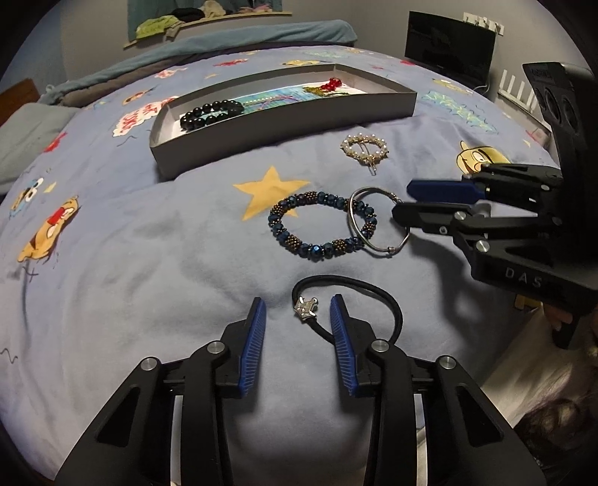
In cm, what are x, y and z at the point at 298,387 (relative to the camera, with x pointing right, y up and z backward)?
(0.0, -6.6, -9.4)

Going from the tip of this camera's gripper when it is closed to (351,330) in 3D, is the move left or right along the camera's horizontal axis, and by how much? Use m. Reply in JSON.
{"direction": "right", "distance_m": 0.022}

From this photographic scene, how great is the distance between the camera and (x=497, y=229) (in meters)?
0.080

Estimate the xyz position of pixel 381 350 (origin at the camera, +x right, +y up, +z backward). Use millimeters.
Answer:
(30, -37, -74)

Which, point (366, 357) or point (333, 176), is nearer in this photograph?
point (366, 357)

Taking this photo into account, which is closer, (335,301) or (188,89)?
(335,301)

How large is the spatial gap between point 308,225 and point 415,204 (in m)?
0.068

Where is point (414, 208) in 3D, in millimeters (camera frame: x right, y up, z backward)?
(71, 24, -127)

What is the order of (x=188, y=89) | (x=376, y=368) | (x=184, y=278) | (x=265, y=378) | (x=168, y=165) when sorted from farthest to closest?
1. (x=188, y=89)
2. (x=168, y=165)
3. (x=184, y=278)
4. (x=265, y=378)
5. (x=376, y=368)

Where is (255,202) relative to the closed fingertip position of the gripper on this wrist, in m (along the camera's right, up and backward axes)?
(-0.029, 0.064, -0.018)

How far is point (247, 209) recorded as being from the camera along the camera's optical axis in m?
0.146

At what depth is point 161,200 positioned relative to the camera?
14.9 cm

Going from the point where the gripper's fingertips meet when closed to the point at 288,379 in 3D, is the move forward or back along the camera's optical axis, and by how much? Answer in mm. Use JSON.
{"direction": "back", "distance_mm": 34}

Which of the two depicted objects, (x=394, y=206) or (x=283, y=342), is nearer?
(x=283, y=342)

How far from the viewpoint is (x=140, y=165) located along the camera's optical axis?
0.192 meters

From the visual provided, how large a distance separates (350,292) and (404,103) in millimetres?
233

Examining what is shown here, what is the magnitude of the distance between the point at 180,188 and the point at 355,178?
0.133 meters

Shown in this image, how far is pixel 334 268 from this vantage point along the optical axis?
131 mm

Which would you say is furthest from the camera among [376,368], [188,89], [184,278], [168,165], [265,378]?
[188,89]

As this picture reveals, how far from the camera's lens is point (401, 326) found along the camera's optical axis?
107 mm

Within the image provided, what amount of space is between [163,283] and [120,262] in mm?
38

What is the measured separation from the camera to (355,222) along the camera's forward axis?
0.470 feet

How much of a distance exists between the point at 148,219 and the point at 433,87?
64.0cm

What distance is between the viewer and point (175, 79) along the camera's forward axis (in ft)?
1.662

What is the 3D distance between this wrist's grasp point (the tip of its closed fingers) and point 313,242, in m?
0.039

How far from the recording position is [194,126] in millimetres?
230

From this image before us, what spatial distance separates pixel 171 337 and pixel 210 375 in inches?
2.29
